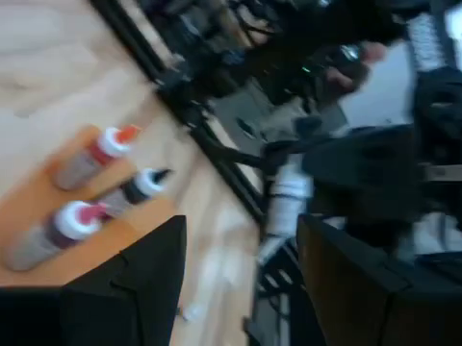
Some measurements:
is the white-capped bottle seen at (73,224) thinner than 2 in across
yes

